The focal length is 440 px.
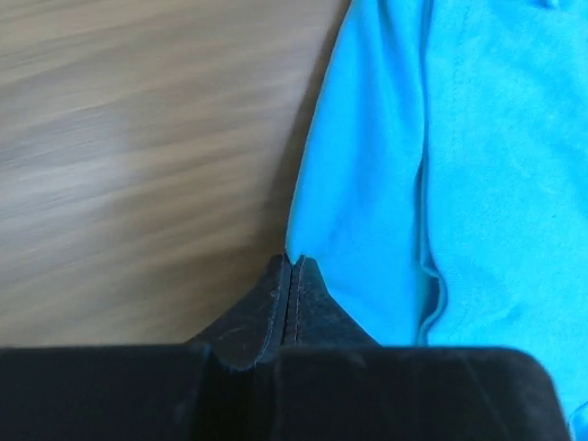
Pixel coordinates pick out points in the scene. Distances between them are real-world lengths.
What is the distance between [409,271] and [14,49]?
141 mm

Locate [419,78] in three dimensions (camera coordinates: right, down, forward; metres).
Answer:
(0.042, -0.048, 0.146)

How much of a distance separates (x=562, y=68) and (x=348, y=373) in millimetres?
170

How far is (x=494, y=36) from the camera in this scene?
15.1 cm

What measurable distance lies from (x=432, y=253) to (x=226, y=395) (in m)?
0.130

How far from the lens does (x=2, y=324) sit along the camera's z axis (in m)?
0.135

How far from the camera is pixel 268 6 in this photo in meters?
0.134

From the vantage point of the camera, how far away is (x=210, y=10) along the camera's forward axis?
0.130 meters

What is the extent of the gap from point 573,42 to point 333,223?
0.363 ft

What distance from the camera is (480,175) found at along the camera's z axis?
0.162m

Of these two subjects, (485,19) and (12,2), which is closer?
(12,2)

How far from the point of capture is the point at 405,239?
0.521 feet

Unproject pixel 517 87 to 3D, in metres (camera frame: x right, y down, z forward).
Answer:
(0.082, -0.049, 0.157)

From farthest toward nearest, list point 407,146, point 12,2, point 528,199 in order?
point 528,199 → point 407,146 → point 12,2

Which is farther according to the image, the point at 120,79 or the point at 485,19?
the point at 485,19

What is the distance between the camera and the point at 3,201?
128mm

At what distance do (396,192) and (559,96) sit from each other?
0.074 metres

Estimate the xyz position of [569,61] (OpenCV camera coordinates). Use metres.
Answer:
(0.101, -0.059, 0.156)

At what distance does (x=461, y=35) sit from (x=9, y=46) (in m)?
0.138

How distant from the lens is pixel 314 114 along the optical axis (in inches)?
5.63

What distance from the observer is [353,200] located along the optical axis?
15.0 centimetres

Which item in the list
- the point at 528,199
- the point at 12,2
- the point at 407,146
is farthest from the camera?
the point at 528,199
